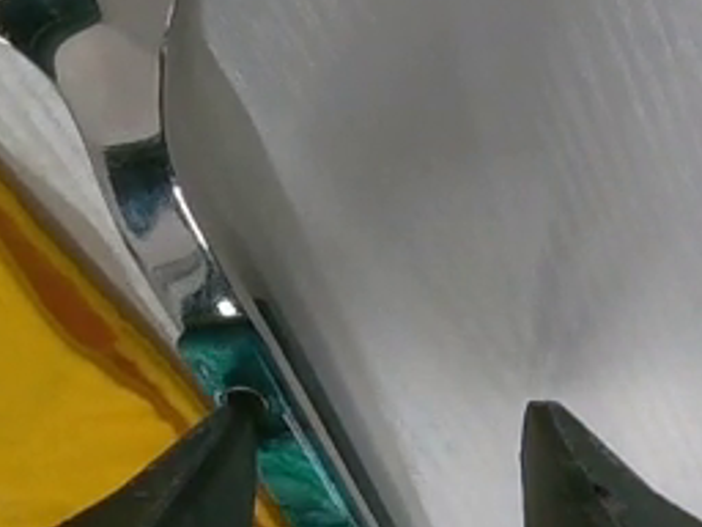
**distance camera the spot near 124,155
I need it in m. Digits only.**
0.131

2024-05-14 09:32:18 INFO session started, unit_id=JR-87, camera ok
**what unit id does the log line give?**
JR-87

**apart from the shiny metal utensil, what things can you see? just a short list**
black gripper fingers, something yellow, a grey surface

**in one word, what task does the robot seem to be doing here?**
grasping

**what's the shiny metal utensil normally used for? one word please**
eating

